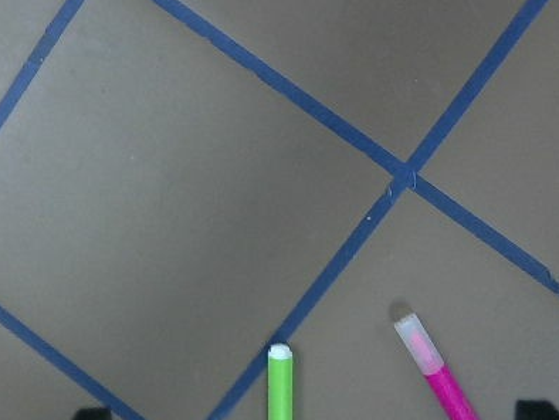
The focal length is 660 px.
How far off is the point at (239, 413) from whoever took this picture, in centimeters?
44 cm.

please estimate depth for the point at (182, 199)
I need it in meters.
0.43 m.

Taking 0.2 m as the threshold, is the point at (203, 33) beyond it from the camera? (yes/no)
Yes.

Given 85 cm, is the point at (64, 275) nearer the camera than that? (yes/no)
Yes.

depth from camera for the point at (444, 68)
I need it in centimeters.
40 cm.

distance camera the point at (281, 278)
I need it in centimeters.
43 cm.

